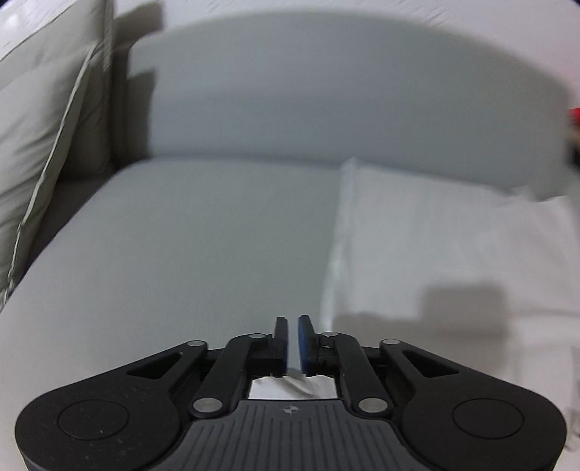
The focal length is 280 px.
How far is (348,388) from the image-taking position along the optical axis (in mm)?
64

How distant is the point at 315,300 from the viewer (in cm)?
22.5

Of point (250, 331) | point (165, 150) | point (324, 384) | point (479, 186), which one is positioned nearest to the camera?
point (324, 384)

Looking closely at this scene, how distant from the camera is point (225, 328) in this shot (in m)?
0.21

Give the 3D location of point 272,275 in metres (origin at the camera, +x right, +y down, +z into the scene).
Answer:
(-0.015, 0.035, 0.246)

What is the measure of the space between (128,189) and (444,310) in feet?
1.40

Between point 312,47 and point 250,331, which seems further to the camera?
point 312,47

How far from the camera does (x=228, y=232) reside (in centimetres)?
28.9

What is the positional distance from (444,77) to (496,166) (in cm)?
14.9

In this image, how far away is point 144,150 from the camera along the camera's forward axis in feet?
1.61

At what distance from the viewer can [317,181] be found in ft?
1.14

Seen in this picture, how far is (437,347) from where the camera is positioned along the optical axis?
18.5 centimetres

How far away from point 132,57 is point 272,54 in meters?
0.31

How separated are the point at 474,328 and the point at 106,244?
0.40 metres

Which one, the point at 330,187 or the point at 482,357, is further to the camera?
the point at 330,187

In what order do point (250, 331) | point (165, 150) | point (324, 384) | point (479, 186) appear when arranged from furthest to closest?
point (165, 150)
point (479, 186)
point (250, 331)
point (324, 384)

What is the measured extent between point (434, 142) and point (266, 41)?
29.4 cm

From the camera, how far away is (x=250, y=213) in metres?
0.31

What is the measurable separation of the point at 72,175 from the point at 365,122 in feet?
1.83

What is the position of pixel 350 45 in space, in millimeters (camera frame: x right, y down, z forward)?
(86, -277, 335)

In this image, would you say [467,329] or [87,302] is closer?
[467,329]

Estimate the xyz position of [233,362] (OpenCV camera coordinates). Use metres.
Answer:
(-0.017, 0.038, 0.079)

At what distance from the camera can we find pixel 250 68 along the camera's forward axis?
1.266ft
